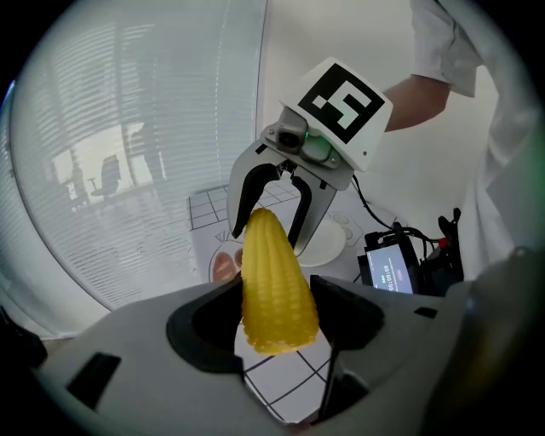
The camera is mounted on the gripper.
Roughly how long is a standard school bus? A full-size school bus is usually about 11 to 12 metres long.
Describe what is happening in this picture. A piece of corn is held between two grippers above a white surface with black grid lines, with a person's arm visible at the upper right.
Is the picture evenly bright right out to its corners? No, the corners are dark while the middle is brightly lit.
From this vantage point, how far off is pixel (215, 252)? ~24.0 cm.
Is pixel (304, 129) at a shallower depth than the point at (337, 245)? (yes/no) Yes.
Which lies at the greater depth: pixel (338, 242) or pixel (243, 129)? Pixel (243, 129).
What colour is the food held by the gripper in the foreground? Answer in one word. Yellow
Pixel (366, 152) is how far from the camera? ~8.3 cm.
